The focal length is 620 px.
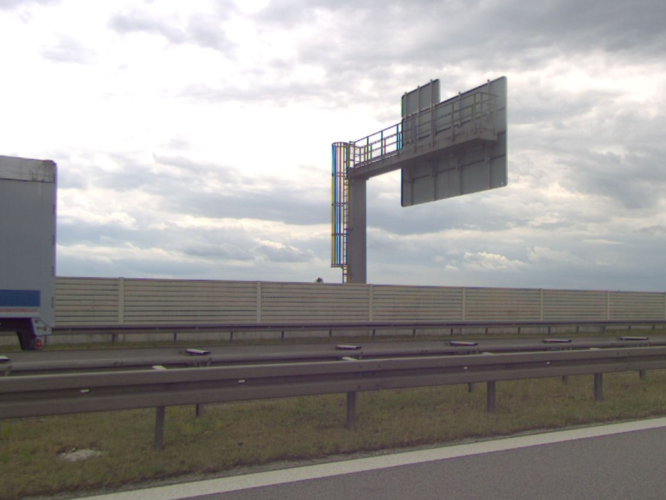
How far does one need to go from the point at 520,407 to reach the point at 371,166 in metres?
19.6

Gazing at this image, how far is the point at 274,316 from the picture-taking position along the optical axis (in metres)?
23.9

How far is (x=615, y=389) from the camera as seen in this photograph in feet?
29.0

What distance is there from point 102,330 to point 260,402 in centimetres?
803

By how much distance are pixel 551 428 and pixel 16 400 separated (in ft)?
16.5

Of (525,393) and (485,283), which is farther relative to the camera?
(485,283)

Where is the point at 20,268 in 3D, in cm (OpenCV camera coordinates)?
(-588, 34, 1176)

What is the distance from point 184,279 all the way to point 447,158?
10521 mm

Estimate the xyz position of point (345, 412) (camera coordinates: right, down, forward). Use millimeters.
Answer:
(131, 1723, 6837)

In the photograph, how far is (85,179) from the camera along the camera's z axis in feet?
41.2

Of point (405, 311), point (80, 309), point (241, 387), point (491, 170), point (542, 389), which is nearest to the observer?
point (241, 387)

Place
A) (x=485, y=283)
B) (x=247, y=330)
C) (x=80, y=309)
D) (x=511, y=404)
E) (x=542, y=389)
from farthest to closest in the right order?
(x=485, y=283)
(x=247, y=330)
(x=80, y=309)
(x=542, y=389)
(x=511, y=404)

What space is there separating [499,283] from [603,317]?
20.9 feet

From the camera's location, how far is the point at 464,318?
88.1 ft

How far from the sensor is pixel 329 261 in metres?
26.9

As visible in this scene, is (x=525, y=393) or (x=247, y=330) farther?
(x=247, y=330)

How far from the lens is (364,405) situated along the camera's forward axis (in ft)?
23.6

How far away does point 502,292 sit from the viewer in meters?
29.7

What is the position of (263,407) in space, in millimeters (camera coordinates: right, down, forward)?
(-801, 1738, 7109)

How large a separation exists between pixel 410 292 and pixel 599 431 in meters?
20.6

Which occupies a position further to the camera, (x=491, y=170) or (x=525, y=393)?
(x=491, y=170)

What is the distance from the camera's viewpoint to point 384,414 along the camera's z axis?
6.88 m

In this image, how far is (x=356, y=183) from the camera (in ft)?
90.7
